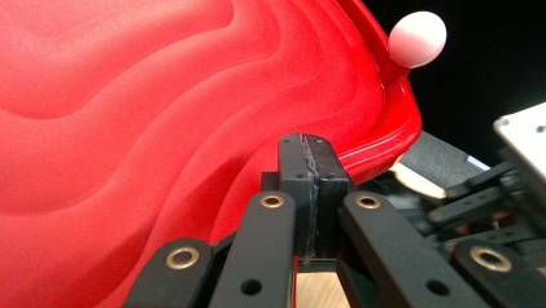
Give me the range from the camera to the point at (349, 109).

Approximately 0.176 meters.

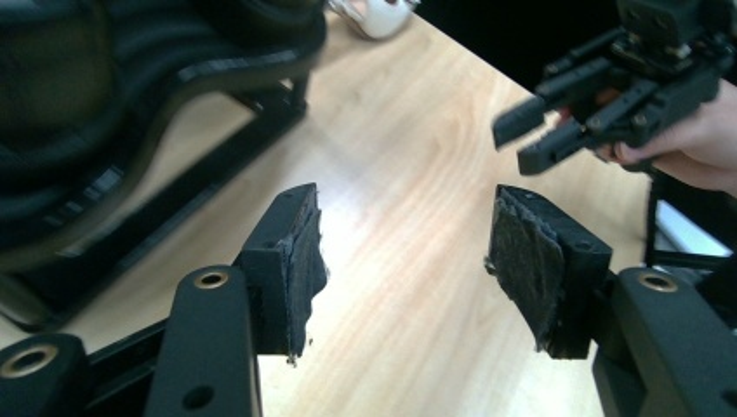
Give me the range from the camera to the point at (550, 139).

Approximately 0.227 meters.

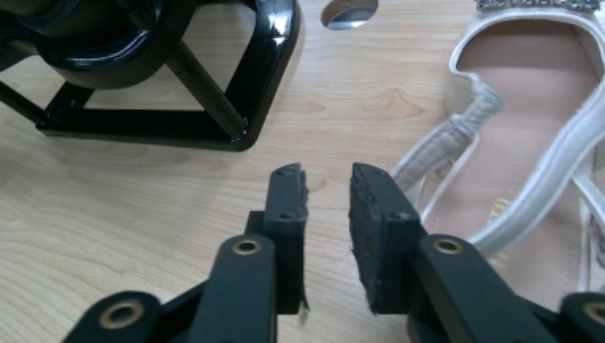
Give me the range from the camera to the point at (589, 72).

Approximately 0.174 meters.

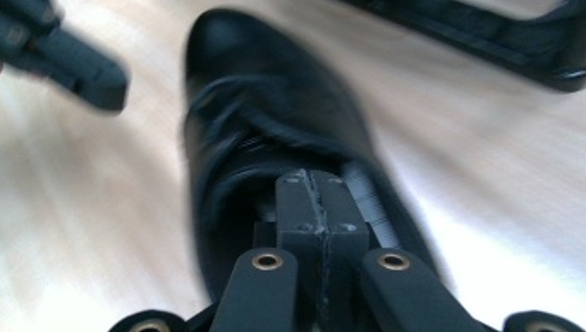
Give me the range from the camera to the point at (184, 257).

Approximately 0.234 meters.

